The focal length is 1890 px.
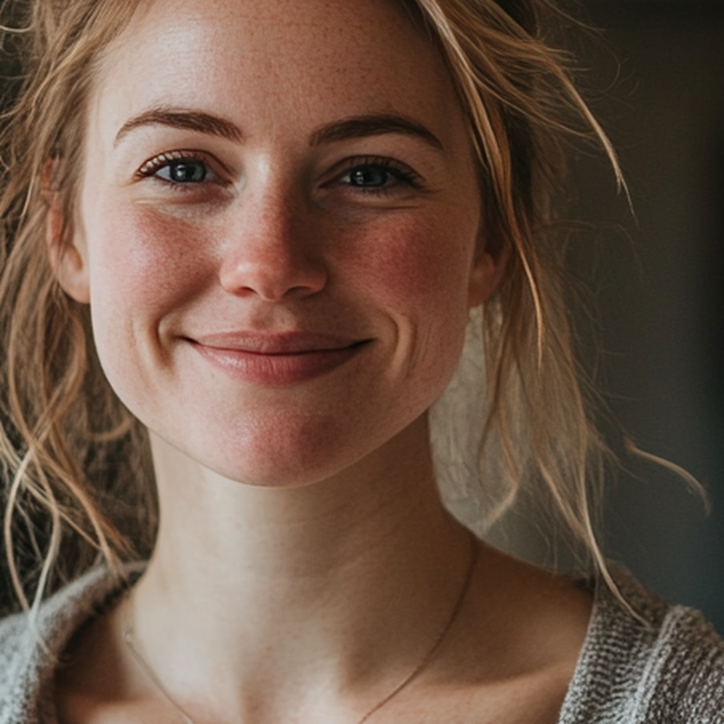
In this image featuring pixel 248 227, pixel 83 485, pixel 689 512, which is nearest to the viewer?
pixel 248 227

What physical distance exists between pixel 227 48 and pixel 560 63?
21 centimetres

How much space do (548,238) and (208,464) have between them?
321 millimetres

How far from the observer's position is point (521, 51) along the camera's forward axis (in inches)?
42.9

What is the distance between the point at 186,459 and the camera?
3.73 ft

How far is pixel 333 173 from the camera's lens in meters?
1.03

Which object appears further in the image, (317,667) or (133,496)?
(133,496)

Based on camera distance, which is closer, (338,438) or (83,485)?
(338,438)

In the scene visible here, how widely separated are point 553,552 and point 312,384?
13.3 inches

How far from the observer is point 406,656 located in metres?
1.16

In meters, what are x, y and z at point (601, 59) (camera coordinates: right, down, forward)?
(0.58, -0.73, 4.63)

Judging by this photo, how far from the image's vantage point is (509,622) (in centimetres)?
119

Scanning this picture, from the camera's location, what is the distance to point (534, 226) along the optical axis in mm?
1180

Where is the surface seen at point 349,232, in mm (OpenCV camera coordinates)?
(-7, -70, 1025)

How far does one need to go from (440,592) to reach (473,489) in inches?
6.9

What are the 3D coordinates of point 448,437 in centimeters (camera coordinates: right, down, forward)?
(6, 5, 134)

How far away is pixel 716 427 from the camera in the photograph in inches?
188

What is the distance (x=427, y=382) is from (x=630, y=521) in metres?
3.85

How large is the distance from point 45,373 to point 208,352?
30 cm

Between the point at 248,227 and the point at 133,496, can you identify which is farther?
the point at 133,496

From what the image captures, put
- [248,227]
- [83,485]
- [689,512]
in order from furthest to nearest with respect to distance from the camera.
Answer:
[689,512] > [83,485] > [248,227]

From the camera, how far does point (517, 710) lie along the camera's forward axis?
3.74 ft

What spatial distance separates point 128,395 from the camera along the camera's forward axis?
1.06 m
